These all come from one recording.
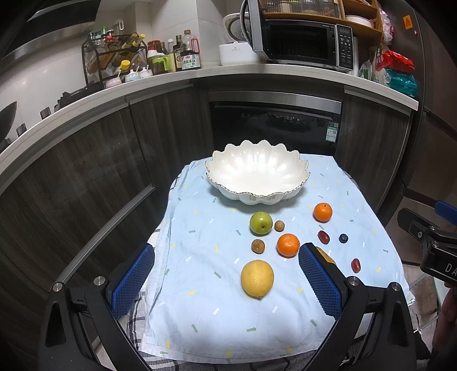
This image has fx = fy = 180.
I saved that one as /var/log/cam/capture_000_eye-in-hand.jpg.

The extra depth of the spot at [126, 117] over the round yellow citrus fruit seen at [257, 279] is 8 inches.
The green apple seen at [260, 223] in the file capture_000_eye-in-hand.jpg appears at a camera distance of 14 inches.
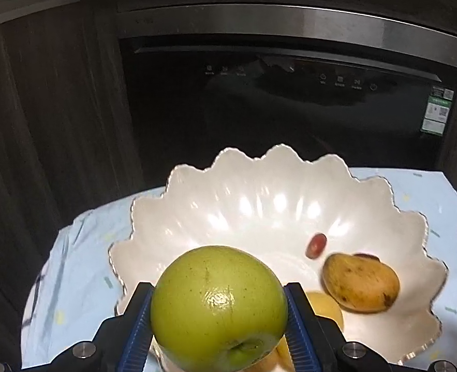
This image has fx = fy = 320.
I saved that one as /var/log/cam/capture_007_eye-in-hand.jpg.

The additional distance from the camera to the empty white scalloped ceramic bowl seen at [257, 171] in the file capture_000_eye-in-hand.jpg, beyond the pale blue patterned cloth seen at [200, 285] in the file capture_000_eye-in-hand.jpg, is 10 inches.
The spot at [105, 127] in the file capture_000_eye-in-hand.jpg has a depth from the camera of 16 inches.
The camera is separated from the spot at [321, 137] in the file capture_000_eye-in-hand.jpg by 24 inches.
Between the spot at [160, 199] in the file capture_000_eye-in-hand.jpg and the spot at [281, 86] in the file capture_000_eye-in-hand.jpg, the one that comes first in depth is the spot at [281, 86] in the file capture_000_eye-in-hand.jpg.
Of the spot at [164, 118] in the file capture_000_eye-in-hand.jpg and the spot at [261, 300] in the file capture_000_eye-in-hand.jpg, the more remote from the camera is the spot at [164, 118] in the file capture_000_eye-in-hand.jpg.
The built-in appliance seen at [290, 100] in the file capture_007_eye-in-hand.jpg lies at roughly 20 inches from the camera.
